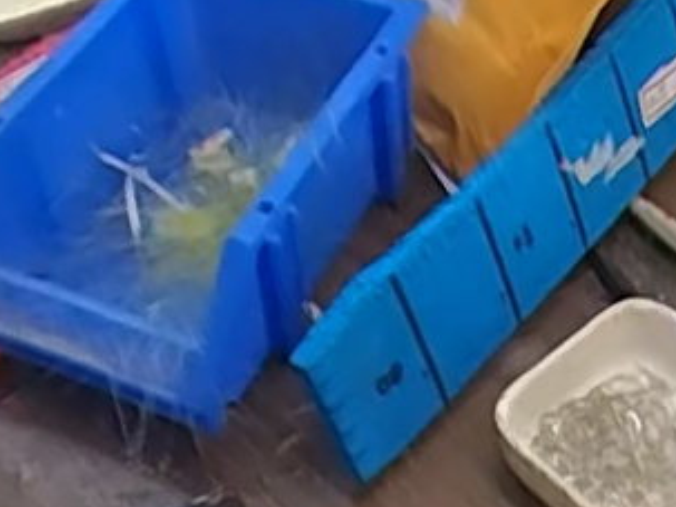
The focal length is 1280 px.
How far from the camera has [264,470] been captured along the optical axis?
0.46 metres

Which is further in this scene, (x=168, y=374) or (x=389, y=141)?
(x=389, y=141)

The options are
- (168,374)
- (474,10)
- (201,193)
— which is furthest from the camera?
(201,193)

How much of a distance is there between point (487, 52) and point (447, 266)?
4.21 inches

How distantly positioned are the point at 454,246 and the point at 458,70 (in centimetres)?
10.3

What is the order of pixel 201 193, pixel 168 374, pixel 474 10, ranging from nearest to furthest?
pixel 168 374 < pixel 474 10 < pixel 201 193

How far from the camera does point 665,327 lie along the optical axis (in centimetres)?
46.3

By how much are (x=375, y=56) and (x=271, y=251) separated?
0.09m

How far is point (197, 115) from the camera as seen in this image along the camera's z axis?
577 mm

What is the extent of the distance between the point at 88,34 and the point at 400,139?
13.2cm

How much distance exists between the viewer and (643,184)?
20.45 inches

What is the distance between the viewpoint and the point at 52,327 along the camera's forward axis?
458 mm

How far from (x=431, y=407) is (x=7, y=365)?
0.552ft

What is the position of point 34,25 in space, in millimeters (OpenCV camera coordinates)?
(-149, -112, 637)

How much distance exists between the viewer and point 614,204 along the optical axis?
0.51 m

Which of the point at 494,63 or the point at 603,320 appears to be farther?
the point at 494,63

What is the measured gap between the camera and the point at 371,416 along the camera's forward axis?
17.29 inches

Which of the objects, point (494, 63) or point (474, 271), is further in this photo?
point (494, 63)

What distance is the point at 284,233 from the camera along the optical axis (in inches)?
17.63

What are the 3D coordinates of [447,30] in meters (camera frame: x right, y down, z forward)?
(0.044, -0.090, 0.514)

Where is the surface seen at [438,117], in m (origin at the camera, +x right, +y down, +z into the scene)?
(0.042, -0.057, 0.536)

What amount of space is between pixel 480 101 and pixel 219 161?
0.12 m

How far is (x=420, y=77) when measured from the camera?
52.6cm
